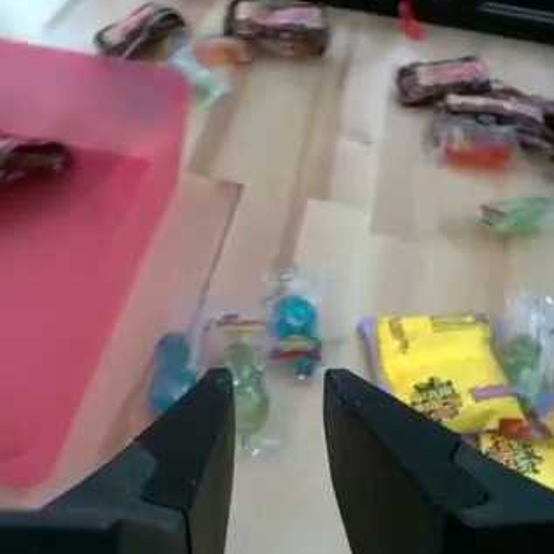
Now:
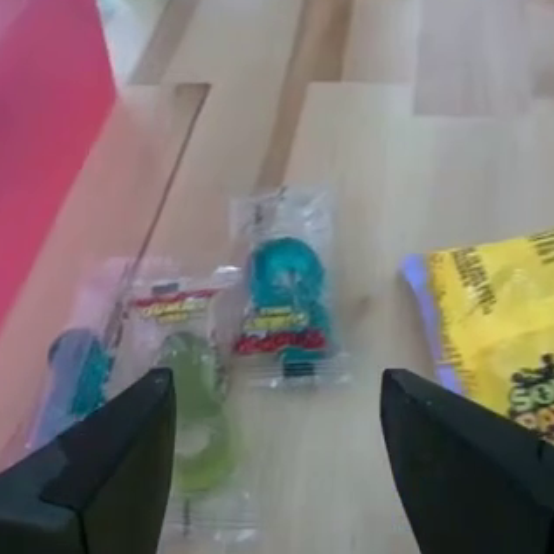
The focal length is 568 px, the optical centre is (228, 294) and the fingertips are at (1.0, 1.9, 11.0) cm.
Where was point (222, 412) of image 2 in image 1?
[264, 388]
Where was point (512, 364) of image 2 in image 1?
[414, 380]
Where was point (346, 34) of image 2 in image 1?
[332, 168]
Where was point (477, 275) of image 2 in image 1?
[400, 333]
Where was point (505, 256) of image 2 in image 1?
[415, 325]
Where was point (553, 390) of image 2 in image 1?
[432, 394]
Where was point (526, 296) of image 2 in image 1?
[423, 348]
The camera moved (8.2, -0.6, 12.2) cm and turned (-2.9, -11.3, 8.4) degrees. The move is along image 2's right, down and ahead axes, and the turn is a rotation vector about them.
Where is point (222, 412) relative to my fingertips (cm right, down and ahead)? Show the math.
Match in image 1: (264, 388)
Lens distortion: small
With the camera's turn undone = (264, 388) rotated by (2.9, 11.3, -8.4) degrees = (390, 347)
Disparity in x = 390 - 222 = 168 px
Pixels from centre = 390 - 228 = 162 px
Depth = (focal length * move right - pixels from centre * move ahead) / disparity = (568 * 8.2 - 162 * 12.2) / 168 = (4657.6 - 1976.4) / 168 = 2681.2 / 168 = 16.0 cm
Right of the camera = (x - centre x) * depth / focal length = (222 - 228) * 16.0 / 568 = -0.2 cm
Down from the camera = (y - centre y) * depth / focal length = (412 - 294) * 16.0 / 568 = 3.3 cm
From the fingertips = (right, down, depth) - fingertips = (-0.2, 3.3, 16.0) - (1.0, 1.9, 11.0) = (-1.2, 1.4, 5.0) cm
Between the fingers? no
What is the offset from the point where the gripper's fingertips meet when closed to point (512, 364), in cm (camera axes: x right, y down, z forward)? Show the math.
Match in image 1: (414, 380)
Lens distortion: small
With the camera's turn undone = (414, 380) rotated by (2.9, 11.3, -8.4) degrees = (556, 318)
Disparity in y = 318 - 364 = -46 px
Pixels from centre = 318 - 294 = 24 px
Depth = (focal length * move down - pixels from centre * move ahead) / disparity = (568 * (-0.6) - 24 * 12.2) / (-46) = (-340.8 - 292.8) / (-46) = -633.6 / (-46) = 13.8 cm
Right of the camera = (x - centre x) * depth / focal length = (512 - 228) * 13.8 / 568 = 6.9 cm
Down from the camera = (y - centre y) * depth / focal length = (364 - 294) * 13.8 / 568 = 1.7 cm
From the fingertips = (right, down, depth) - fingertips = (6.9, 1.7, 13.8) - (1.0, 1.9, 11.0) = (5.9, -0.2, 2.8) cm
Between the fingers? no
